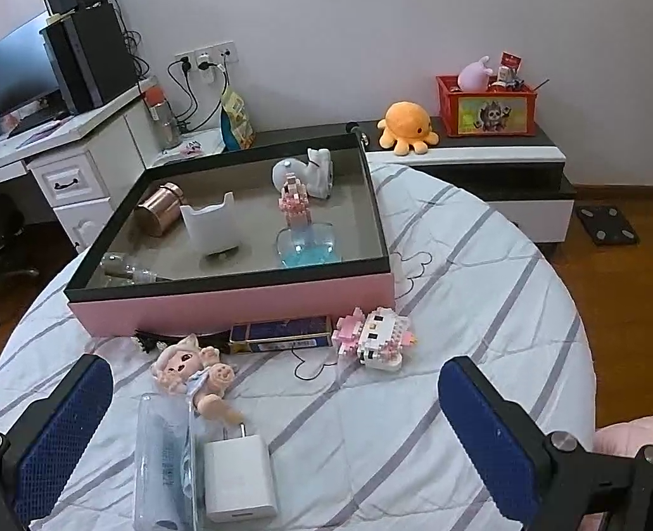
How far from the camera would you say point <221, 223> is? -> 36.7cm.
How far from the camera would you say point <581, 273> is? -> 120.7cm.
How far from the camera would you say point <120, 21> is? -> 117.1cm.
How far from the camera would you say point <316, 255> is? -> 34.1cm.
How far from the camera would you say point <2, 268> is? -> 152.7cm.
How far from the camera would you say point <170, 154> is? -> 125.2cm.
